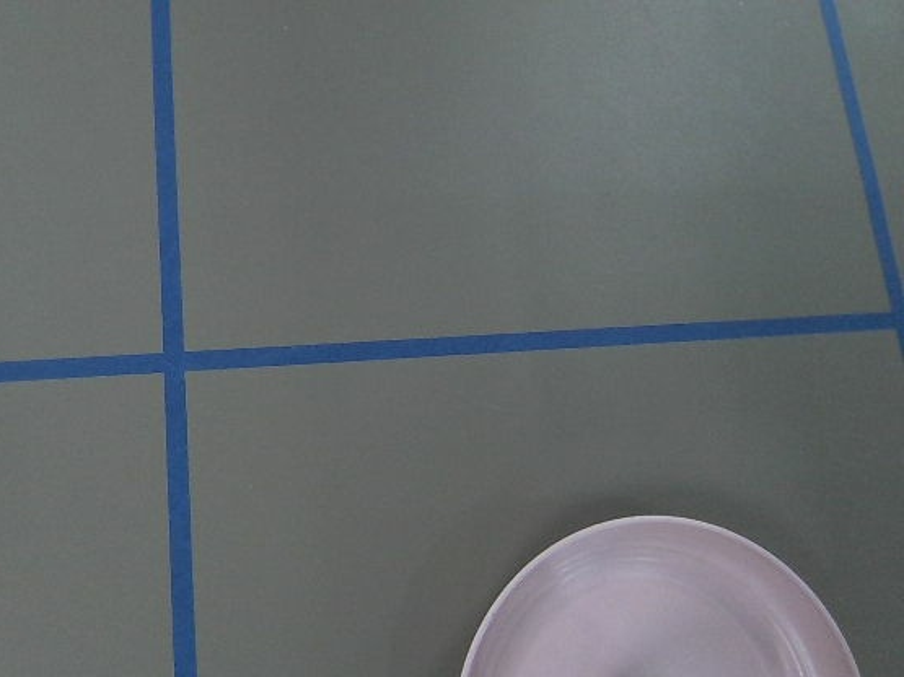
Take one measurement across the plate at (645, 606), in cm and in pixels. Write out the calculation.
True size ≈ 18.5 cm
Edge pixels: (469, 648), (847, 648)
Apparent size = 847 - 469 = 378 px
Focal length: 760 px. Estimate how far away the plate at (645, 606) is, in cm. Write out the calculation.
Distance from the camera = focal length × true size / apparent size = 760 × 18.5 / 378 = 37.2 cm
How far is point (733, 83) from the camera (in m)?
0.447
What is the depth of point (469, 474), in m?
0.384
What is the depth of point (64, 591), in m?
0.351
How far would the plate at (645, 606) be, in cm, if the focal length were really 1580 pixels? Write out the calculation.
Distance from the camera = focal length × true size / apparent size = 1580 × 18.5 / 378 = 77.3 cm
